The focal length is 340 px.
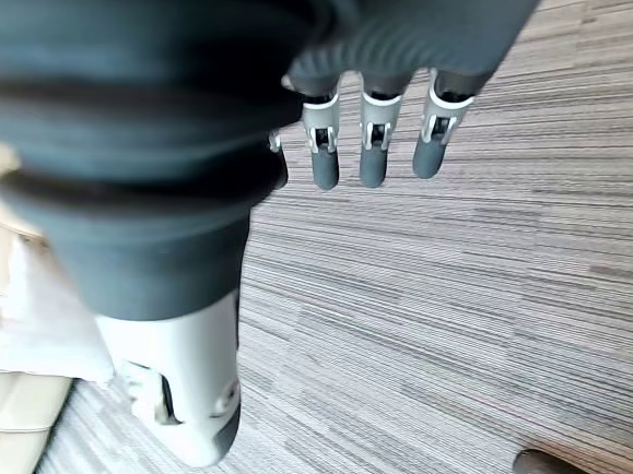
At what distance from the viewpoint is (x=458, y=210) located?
2.574 ft

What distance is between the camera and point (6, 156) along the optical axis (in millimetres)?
1438

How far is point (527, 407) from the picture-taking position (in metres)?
0.594

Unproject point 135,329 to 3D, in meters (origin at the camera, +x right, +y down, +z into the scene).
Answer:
(-0.031, 0.016, 0.058)

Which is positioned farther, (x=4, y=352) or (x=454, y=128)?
(x=4, y=352)

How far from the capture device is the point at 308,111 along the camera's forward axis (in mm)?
122

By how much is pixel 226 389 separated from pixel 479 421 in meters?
0.694

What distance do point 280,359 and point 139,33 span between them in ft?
2.998

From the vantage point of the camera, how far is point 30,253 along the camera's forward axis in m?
1.069

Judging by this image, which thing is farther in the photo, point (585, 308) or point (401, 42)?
point (585, 308)

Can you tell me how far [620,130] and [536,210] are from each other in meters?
0.208

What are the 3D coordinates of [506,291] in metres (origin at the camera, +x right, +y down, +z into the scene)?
(0.367, 0.106, 0.678)

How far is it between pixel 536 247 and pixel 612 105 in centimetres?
32.2

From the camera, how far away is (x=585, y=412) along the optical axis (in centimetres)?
55.5

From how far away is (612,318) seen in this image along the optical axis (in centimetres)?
58.3

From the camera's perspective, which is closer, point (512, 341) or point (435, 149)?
point (435, 149)

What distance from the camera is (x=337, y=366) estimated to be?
2.610 ft

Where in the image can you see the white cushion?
[39,311]
